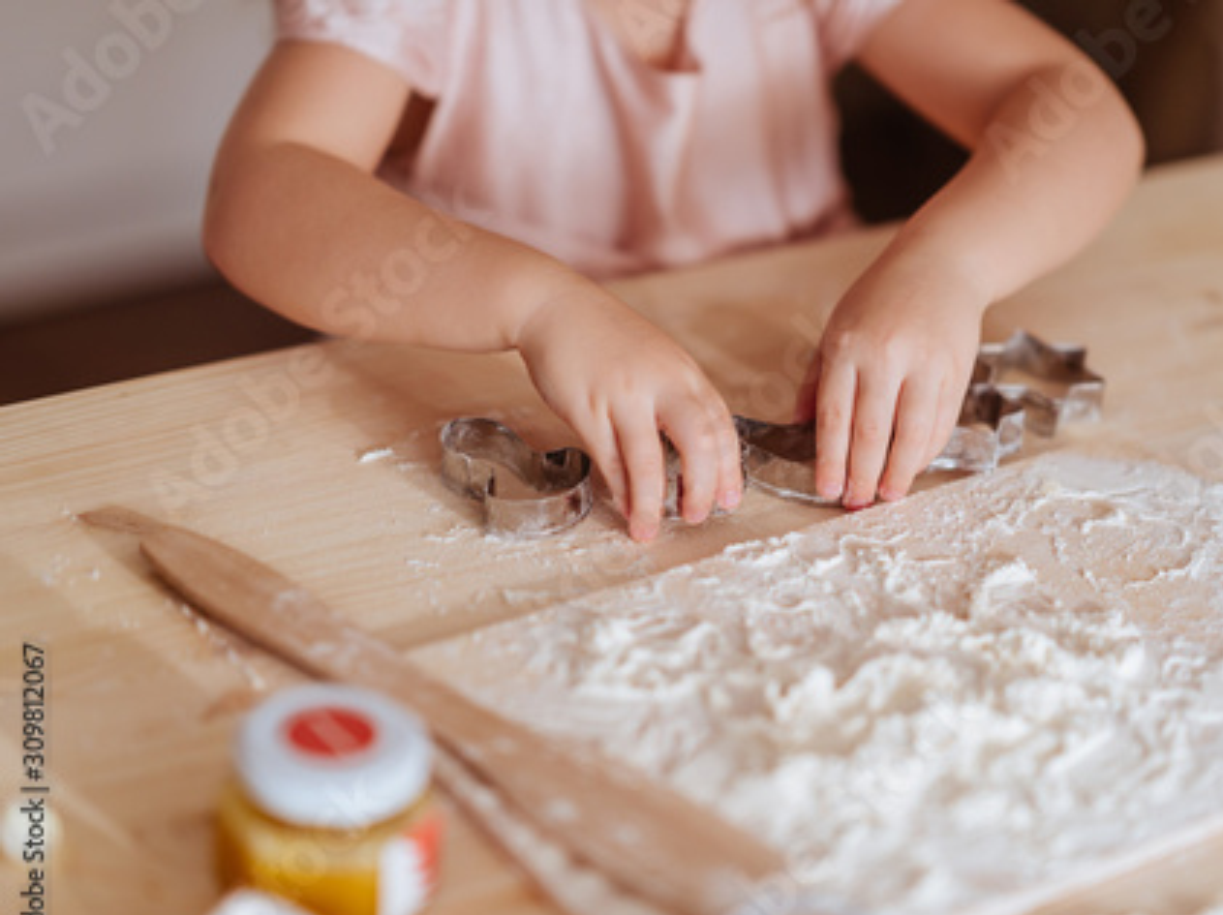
[request] How far is pixel [649, 779] to the red and white lid @ [332, 756] (metres)? Roughly is fine.
[reply] 0.11 m.
[request] What depth would a depth sensor at the camera report for the red and white lid @ [332, 756] (metres)? Roughly is fine.
[reply] 0.66 m.
[request] Tell me the distance between pixel [669, 707] and pixel [521, 701]. [metres] Roughly is fine.
[reply] 0.05 m.
